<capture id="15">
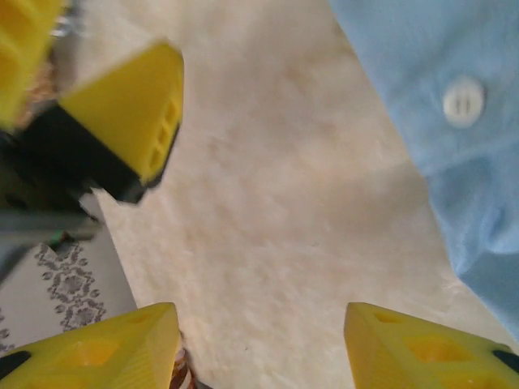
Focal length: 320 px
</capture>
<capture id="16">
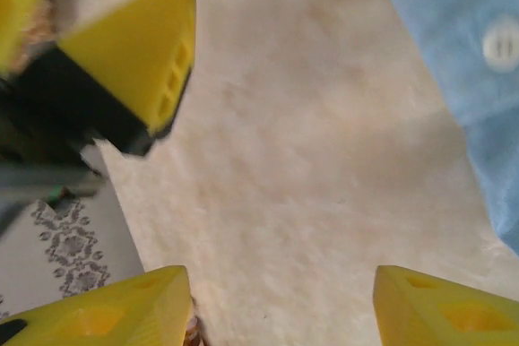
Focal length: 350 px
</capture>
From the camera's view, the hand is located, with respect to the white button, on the left.
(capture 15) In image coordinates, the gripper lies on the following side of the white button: left.
